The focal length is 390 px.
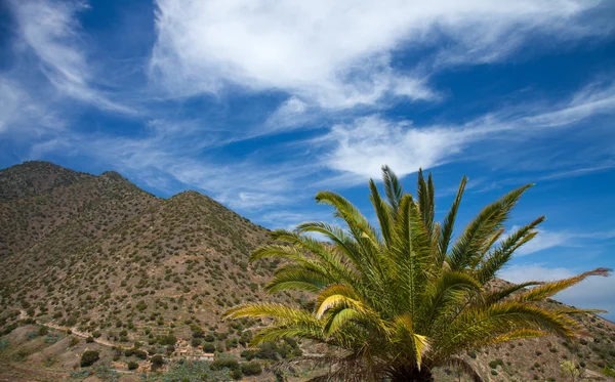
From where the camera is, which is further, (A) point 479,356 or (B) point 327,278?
(A) point 479,356

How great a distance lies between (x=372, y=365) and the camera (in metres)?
9.80

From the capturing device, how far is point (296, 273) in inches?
425

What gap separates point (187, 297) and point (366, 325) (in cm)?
3521

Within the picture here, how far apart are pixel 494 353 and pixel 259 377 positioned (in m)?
24.0

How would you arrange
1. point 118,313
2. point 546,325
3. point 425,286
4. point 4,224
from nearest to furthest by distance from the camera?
1. point 546,325
2. point 425,286
3. point 118,313
4. point 4,224

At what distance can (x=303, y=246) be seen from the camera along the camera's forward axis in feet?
35.7

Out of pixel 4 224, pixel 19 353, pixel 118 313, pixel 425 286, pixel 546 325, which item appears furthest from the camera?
pixel 4 224

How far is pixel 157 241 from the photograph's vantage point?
53688 millimetres

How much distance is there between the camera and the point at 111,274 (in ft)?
154

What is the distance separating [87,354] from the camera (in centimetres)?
3055

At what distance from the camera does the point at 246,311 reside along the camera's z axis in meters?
9.91

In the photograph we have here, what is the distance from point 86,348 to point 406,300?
3247cm

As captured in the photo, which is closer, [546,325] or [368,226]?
[546,325]

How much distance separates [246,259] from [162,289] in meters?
14.9

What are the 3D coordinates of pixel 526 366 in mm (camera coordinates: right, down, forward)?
(20694, 16574, 37219)

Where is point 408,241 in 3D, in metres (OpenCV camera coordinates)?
(2.25, 1.12, 8.76)

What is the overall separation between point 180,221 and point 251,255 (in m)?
50.8

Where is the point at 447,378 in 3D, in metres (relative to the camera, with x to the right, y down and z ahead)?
(11.83, 15.86, 33.28)

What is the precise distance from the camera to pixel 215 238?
56.4 metres

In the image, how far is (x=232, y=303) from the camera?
4297 centimetres

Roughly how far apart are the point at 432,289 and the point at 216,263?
4344 centimetres

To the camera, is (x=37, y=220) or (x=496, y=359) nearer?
(x=496, y=359)
